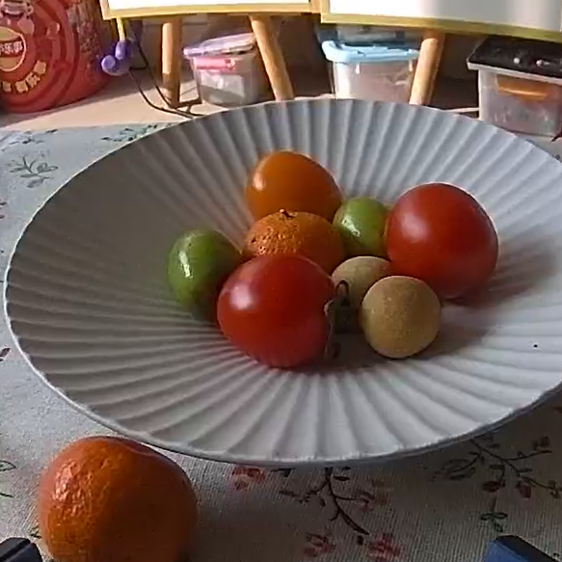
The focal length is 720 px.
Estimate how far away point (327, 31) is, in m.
1.116
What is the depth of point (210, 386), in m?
0.213
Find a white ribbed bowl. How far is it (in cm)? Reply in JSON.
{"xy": [99, 325], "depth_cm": 22.9}
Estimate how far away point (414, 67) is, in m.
1.060
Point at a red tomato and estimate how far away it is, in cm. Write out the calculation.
Pixel: (270, 311)
Edges: (218, 300), (327, 317)
Apparent size = √((327 - 218)² + (317 - 300)²) = 110 px
True size ≈ 3.5 cm
Depth = focal length × true size / apparent size = 720 × 3.5 / 110 = 22.9 cm
